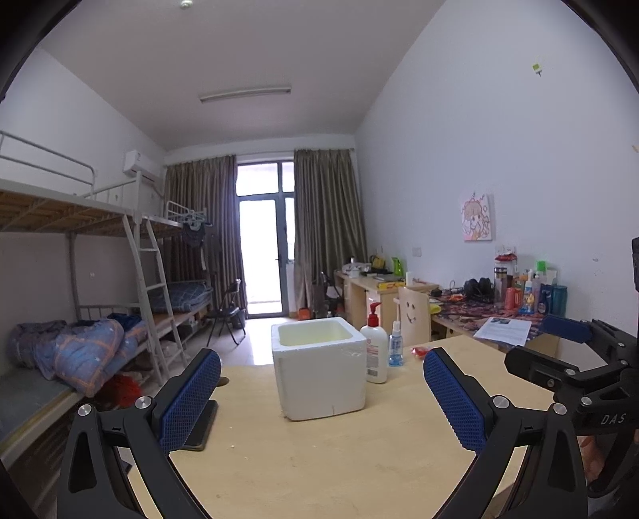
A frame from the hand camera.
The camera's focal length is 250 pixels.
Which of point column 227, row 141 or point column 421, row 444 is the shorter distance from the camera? Point column 421, row 444
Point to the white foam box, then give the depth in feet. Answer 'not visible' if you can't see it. column 319, row 373, 1.4 feet
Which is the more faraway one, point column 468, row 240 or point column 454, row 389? Point column 468, row 240
